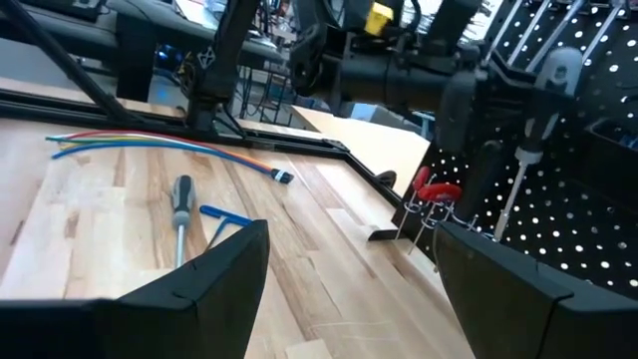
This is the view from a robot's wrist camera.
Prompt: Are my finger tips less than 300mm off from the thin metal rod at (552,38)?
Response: No

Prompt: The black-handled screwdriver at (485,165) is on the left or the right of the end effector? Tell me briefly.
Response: To center on the black-handled screwdriver at (485,165), the arm must translate right.

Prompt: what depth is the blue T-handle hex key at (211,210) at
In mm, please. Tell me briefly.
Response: In camera coordinates, the blue T-handle hex key at (211,210) has a depth of 466mm.

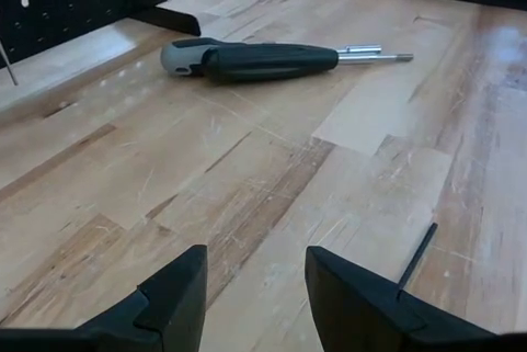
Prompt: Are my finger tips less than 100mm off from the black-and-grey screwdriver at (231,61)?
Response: No

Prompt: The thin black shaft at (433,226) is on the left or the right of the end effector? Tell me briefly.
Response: To center on the thin black shaft at (433,226), the arm must translate right.

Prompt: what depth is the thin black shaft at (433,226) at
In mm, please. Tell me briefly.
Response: In camera coordinates, the thin black shaft at (433,226) has a depth of 192mm.

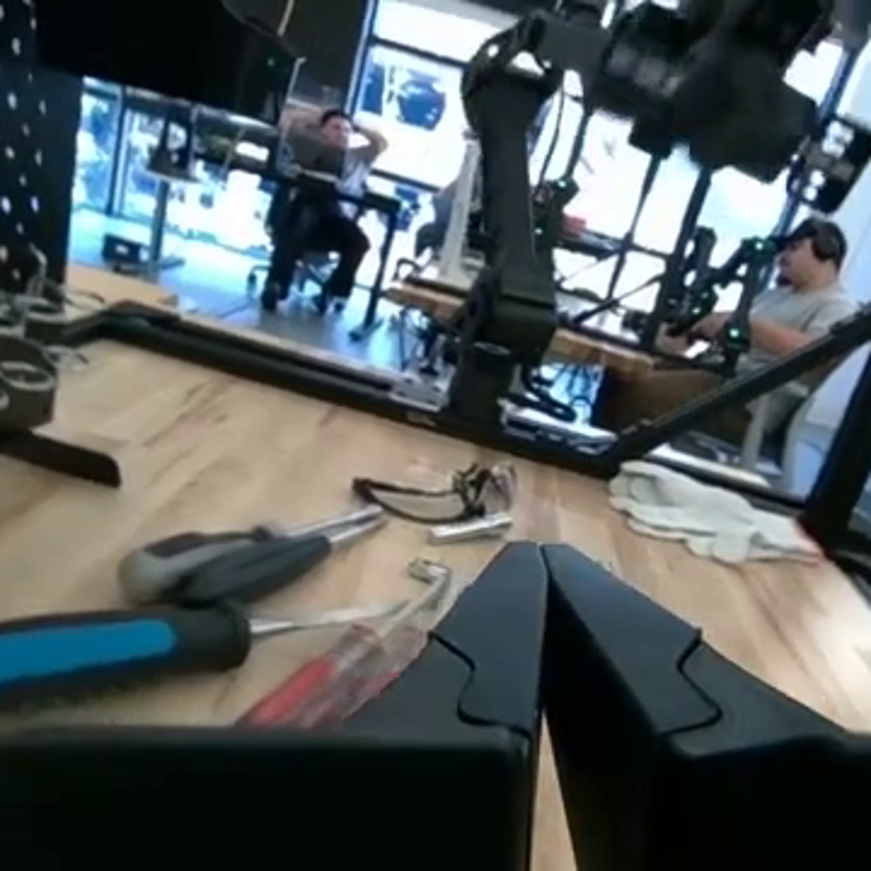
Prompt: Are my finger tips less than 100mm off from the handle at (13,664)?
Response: No

